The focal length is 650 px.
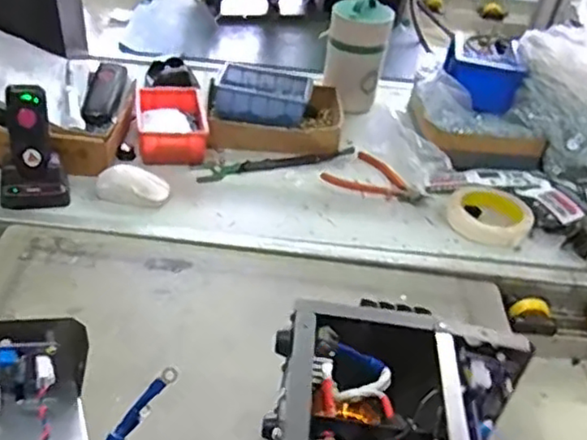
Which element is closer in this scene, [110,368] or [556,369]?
[110,368]

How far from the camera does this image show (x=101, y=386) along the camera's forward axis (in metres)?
0.599

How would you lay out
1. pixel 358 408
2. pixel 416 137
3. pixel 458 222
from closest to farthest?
1. pixel 358 408
2. pixel 458 222
3. pixel 416 137

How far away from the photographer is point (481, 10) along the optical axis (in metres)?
1.746

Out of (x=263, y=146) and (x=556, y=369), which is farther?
(x=263, y=146)

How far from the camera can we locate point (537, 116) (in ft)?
3.263

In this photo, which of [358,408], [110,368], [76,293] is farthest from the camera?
[76,293]

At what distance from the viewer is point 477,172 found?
3.211ft

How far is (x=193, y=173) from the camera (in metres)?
0.897

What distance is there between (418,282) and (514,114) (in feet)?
1.182

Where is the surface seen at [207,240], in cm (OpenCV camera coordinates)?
(-10.8, 2.7, 79.7)

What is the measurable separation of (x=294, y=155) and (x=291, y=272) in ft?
0.802

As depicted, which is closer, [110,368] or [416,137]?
[110,368]

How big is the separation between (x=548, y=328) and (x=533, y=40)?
0.478m

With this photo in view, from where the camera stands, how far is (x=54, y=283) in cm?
69.7

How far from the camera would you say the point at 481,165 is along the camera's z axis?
984 mm

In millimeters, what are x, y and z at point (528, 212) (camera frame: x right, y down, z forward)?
(303, -6, 881)

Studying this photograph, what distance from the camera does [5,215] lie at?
768mm

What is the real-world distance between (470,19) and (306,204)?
107.3 cm

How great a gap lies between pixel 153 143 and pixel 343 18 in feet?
1.212

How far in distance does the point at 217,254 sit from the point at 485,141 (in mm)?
447

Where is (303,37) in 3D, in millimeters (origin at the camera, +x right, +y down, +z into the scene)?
(15, -369, 1396)

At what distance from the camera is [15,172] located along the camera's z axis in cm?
77.5
